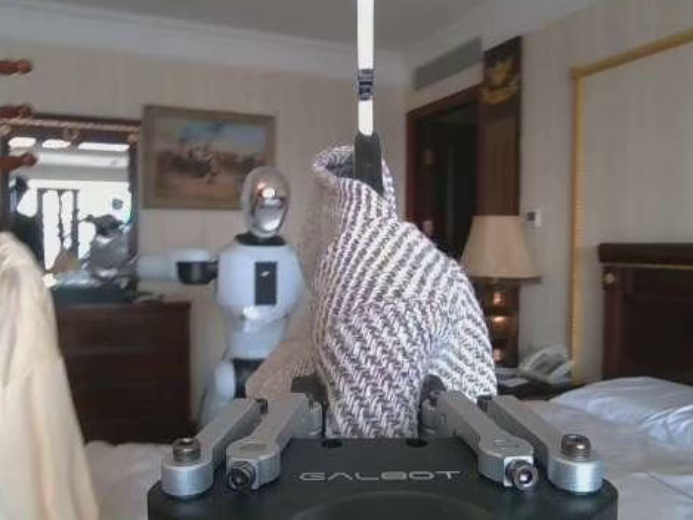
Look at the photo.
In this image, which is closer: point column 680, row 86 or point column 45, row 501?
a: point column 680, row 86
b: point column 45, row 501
b: point column 45, row 501
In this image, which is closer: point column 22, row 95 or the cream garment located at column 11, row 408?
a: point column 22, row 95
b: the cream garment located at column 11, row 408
b: the cream garment located at column 11, row 408
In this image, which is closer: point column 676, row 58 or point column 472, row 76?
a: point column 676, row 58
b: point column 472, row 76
a: point column 676, row 58
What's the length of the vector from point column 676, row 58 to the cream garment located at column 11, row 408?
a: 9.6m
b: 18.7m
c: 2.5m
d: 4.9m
c: 2.5m
